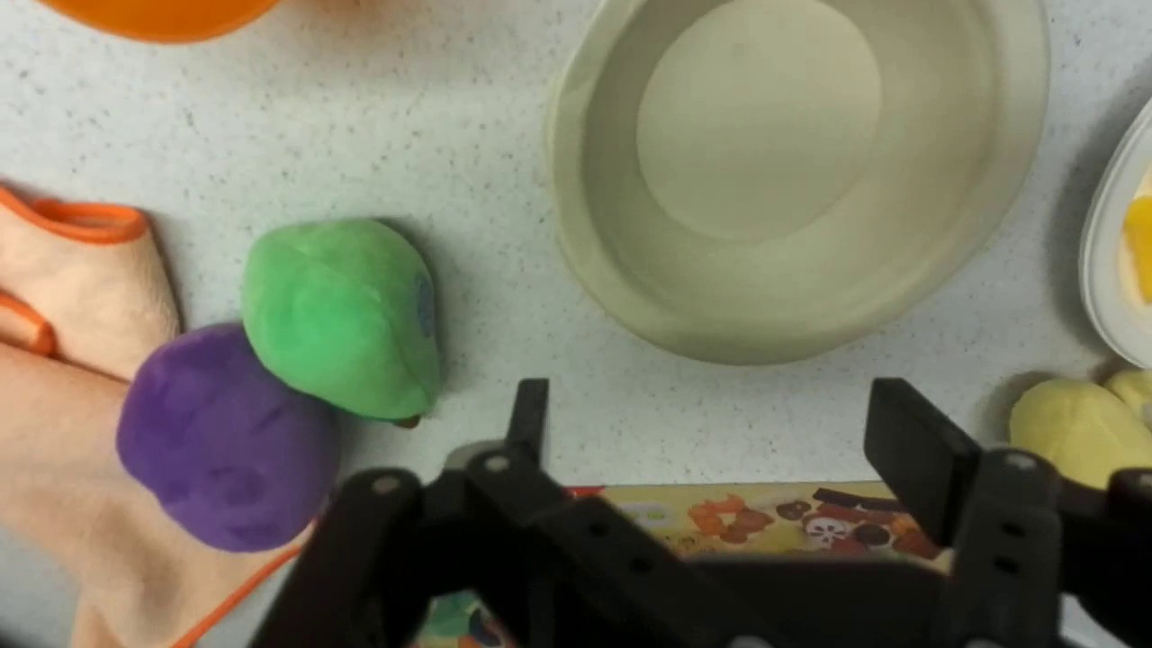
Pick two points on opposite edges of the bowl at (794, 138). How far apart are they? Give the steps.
True size ≈ 16.3 cm
Edges: (552, 182), (1021, 182)
Size in the image = 1021 − 552 = 469 px
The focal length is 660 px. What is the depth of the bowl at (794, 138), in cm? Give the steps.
Distance from the camera = focal length × true size / size in the image = 660 × 16.3 / 469 = 22.9 cm
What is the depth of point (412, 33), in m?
0.215
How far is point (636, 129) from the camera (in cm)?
23.5
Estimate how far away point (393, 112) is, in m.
0.227
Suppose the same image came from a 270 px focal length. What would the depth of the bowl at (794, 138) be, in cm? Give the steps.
Distance from the camera = focal length × true size / size in the image = 270 × 16.3 / 469 = 9.4 cm
